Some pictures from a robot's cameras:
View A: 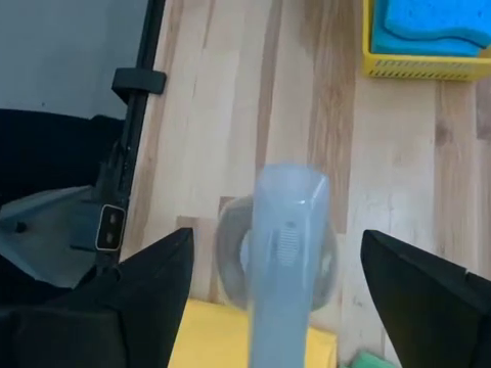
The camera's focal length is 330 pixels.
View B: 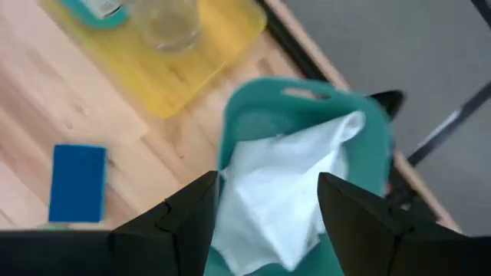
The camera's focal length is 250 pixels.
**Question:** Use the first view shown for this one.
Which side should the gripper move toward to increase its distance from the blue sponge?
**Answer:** Left

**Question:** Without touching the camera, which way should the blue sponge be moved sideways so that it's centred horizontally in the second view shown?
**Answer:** Right

